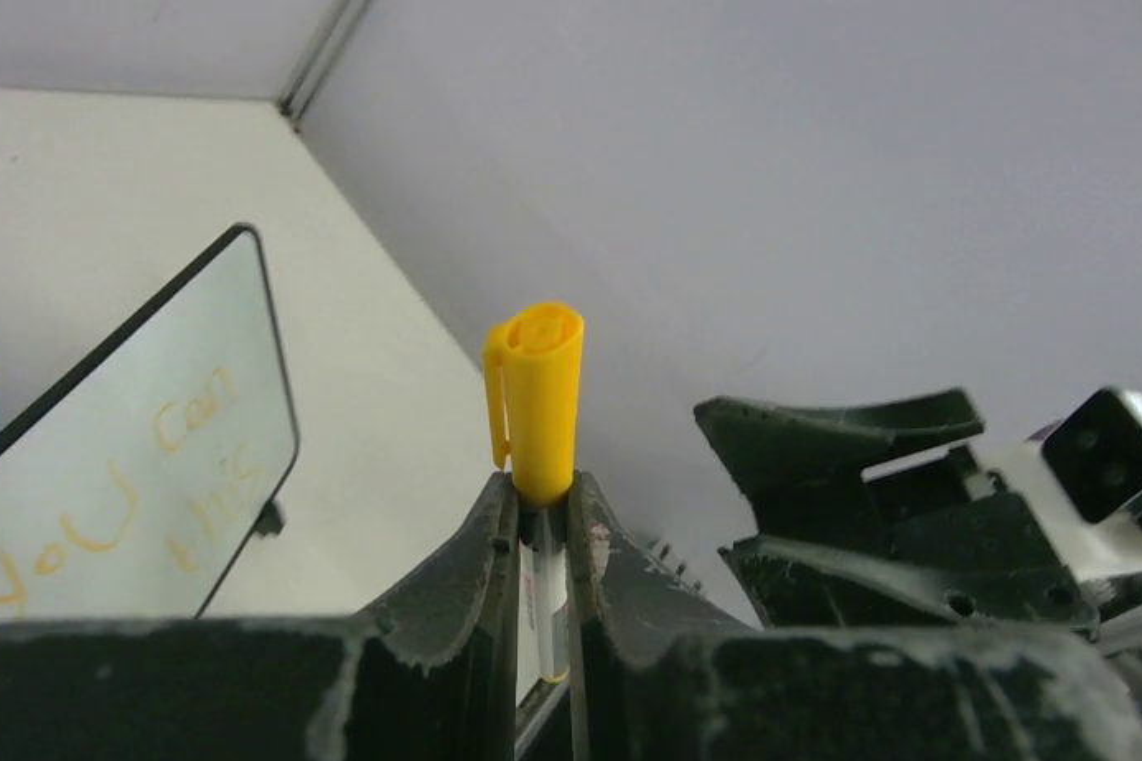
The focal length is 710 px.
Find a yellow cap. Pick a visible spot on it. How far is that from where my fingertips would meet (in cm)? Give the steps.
Where the fingertips would meet: at (544, 486), depth ≈ 14.9 cm
Yellow cap: at (534, 341), depth ≈ 10.4 cm
Ahead = object depth - fingertip depth = 10.4 - 14.9 = -4.5 cm
Right of the fingertips ≈ -0.1 cm
Down from the fingertips ≈ -2.7 cm
Distance = sqrt(ahead^2 + right^2 + down^2) = sqrt((-4.5)^2 + (-0.1)^2 + (-2.7)^2) = 5.2 cm
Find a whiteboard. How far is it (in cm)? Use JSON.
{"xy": [88, 522], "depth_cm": 33.8}
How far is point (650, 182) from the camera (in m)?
0.751
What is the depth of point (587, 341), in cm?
84.4
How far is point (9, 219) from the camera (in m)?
0.550
